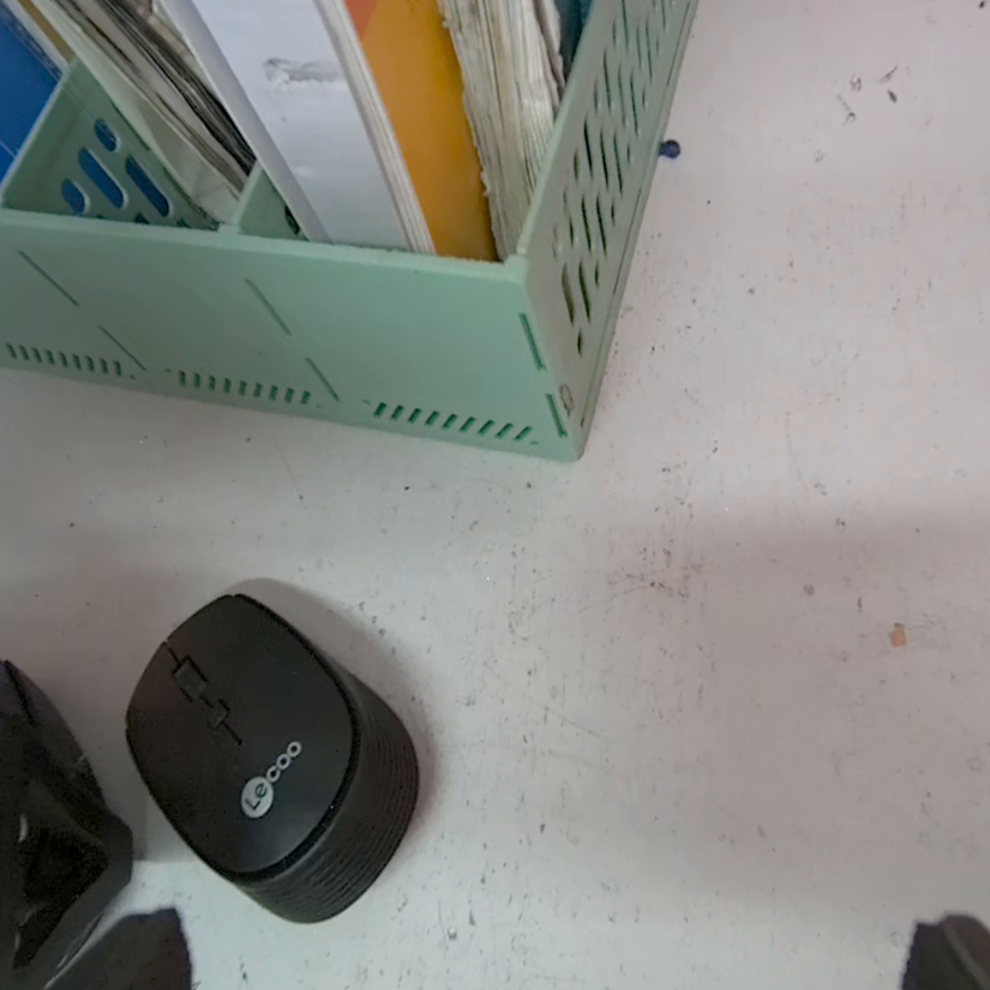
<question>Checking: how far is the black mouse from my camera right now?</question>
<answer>Approximately 21.5 centimetres</answer>
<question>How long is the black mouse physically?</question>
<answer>Approximately 9.0 centimetres</answer>
